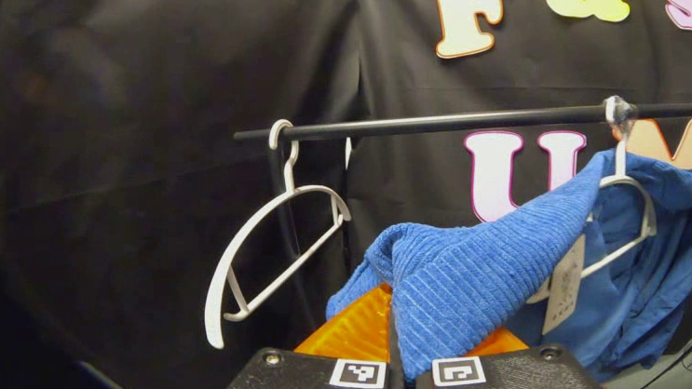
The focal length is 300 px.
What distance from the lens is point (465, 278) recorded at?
10.2 centimetres

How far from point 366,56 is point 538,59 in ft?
1.634

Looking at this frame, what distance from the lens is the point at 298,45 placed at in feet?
1.941

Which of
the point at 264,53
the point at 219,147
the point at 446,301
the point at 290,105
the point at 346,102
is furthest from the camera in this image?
the point at 346,102

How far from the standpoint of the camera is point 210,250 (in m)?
0.439

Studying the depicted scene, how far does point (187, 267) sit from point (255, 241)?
0.172m

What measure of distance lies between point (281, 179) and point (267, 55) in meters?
0.358

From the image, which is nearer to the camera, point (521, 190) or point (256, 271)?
point (256, 271)

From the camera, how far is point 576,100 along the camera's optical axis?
520 millimetres

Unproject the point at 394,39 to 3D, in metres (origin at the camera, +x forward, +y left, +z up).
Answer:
(0.775, -0.130, 0.528)

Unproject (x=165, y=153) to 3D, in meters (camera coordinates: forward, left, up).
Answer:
(0.364, 0.260, 0.051)

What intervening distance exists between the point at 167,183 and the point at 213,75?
0.210 m

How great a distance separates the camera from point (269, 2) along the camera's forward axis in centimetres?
49.6

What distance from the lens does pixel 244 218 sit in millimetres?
498

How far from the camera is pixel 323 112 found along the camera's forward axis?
0.695 m

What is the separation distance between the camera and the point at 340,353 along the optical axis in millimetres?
84

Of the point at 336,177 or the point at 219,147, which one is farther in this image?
the point at 336,177

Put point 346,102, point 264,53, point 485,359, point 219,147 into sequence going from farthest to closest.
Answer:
point 346,102 → point 264,53 → point 219,147 → point 485,359

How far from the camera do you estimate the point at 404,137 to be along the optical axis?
796mm

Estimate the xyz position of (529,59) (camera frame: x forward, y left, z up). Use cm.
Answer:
(56.4, -45.2, 37.7)

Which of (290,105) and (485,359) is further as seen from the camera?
(290,105)

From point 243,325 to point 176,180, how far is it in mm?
352

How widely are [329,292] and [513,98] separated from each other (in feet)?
2.679
